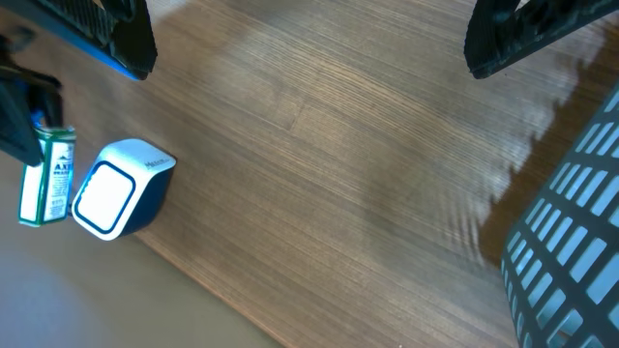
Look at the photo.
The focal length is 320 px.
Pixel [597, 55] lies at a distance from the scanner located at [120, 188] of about 54 cm.
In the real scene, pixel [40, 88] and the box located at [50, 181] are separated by 10 cm, point to point.
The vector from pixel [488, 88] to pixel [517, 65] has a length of 3 cm.
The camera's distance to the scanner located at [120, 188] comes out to 41 cm.
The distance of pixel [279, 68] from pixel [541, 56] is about 27 cm.
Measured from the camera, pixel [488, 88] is 32 cm away.
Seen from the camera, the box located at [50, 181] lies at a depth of 32 cm.
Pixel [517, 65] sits 31 cm from the camera.
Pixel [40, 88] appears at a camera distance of 32 cm.
